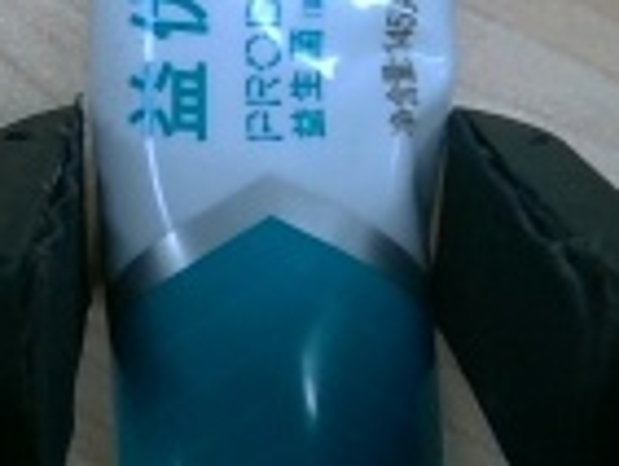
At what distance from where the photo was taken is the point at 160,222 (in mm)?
80

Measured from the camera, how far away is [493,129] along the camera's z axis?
0.288ft

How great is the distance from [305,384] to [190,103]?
28mm

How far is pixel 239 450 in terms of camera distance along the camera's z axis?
0.078 metres

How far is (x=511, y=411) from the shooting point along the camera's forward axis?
3.25 inches

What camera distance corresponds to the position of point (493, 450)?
11.5 cm

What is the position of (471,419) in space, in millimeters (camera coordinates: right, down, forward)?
(18, 21, 113)

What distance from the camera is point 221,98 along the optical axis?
0.091 metres

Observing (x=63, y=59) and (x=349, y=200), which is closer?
(x=349, y=200)

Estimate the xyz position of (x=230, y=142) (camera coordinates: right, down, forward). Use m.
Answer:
(-0.008, -0.008, 0.089)

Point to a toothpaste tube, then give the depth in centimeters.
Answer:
(274,37), 9.6 centimeters

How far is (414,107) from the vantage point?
9.3cm

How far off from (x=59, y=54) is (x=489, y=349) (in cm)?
5.9

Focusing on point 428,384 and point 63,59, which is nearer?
point 428,384

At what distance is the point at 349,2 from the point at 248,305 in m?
0.035

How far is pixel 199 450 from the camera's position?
0.079 m

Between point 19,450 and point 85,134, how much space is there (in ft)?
0.125
